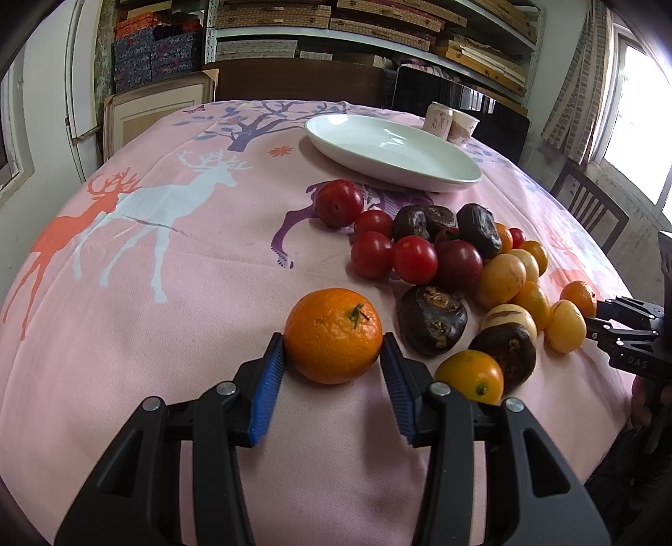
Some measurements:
Query: what is distance of the small orange at pixel (x=334, y=335) to the camera
Result: The small orange at pixel (x=334, y=335) sits 10.1 cm from the camera.
Query: Find how much deeper the spot at pixel (x=521, y=179) is than the spot at pixel (x=127, y=176) in this image.
Result: The extra depth of the spot at pixel (x=521, y=179) over the spot at pixel (x=127, y=176) is 19.5 cm.
Query: Please tell me the depth of the spot at pixel (x=398, y=108) as seen from the camera.
Result: The camera is separated from the spot at pixel (x=398, y=108) by 105.0 cm.
Query: Work out how far the spot at pixel (x=377, y=104) is from the camera's viewpoint.
Result: From the lens, the spot at pixel (x=377, y=104) is about 109.1 cm away.
Query: ok so the spot at pixel (x=178, y=419) and the spot at pixel (x=164, y=334), which one is further away from the camera in this shot
Result: Comparing how far the spot at pixel (x=178, y=419) and the spot at pixel (x=164, y=334) are from the camera, the farther is the spot at pixel (x=164, y=334).
Query: Estimate the real-world distance between the spot at pixel (x=178, y=419) and the small orange at pixel (x=334, y=335).
Result: Straight-line distance, the spot at pixel (x=178, y=419) to the small orange at pixel (x=334, y=335): 6.7 cm.
